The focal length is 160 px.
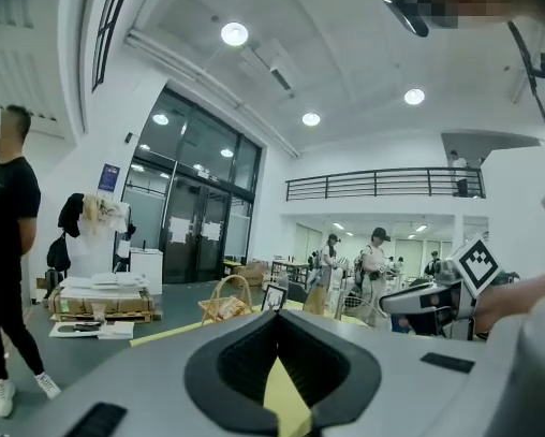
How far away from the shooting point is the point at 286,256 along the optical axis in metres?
5.934

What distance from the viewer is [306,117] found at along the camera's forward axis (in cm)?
418.9

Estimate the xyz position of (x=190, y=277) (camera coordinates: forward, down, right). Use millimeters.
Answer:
(3427, 1369, -1949)

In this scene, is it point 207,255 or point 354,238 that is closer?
point 207,255

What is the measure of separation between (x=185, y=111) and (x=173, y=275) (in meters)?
3.897

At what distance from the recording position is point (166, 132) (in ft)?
10.047

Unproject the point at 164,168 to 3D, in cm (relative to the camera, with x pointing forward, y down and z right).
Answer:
(301.7, -110.3, -225.8)

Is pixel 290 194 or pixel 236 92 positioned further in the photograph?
pixel 290 194

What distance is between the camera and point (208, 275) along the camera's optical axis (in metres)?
3.799

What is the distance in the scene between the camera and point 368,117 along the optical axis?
393.7cm

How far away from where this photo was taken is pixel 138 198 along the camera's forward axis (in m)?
2.674

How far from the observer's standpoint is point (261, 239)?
489.0 centimetres

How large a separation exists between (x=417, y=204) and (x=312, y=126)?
377.1 cm

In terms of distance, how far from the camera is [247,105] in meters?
3.851

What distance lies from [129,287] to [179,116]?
374.3 centimetres

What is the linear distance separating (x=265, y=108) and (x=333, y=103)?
6.328 ft

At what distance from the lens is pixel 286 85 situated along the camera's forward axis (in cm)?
301.4

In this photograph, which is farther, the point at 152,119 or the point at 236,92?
the point at 236,92

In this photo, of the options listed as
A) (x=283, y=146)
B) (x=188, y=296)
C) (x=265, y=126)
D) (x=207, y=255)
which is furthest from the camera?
(x=283, y=146)

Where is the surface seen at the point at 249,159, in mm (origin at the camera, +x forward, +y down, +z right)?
(5096, -1911, -737)

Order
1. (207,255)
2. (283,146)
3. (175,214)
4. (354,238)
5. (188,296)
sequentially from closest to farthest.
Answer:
(188,296)
(175,214)
(207,255)
(283,146)
(354,238)

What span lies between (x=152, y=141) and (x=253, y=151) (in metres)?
3.089

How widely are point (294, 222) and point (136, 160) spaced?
208.93 inches
